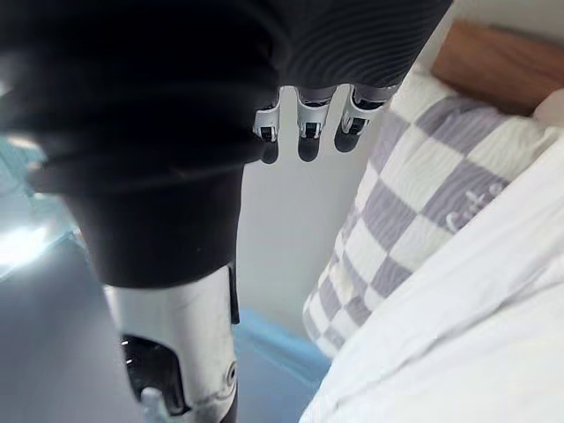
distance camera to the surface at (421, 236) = 46 cm.
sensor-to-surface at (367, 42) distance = 7 cm.
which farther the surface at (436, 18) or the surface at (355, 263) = The surface at (355, 263).
